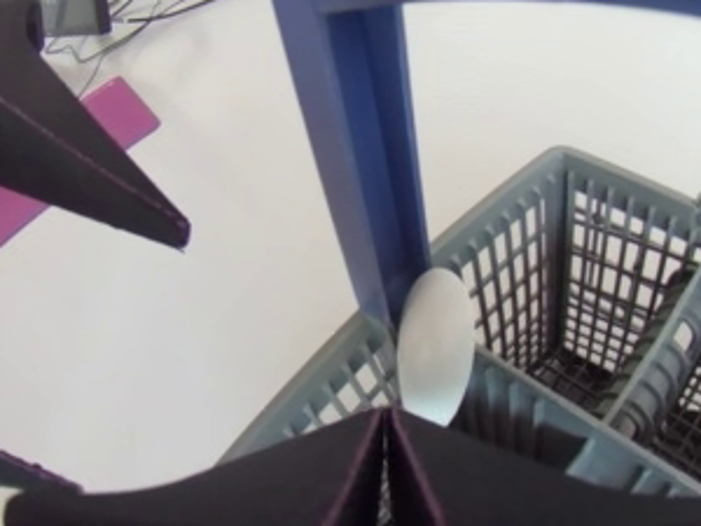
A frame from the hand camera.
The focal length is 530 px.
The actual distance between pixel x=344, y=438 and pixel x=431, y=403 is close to 0.040 m.
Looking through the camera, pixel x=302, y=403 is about 0.125 m away.
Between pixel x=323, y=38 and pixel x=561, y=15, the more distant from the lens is pixel x=561, y=15.
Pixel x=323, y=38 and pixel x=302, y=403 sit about 0.085 m from each other.
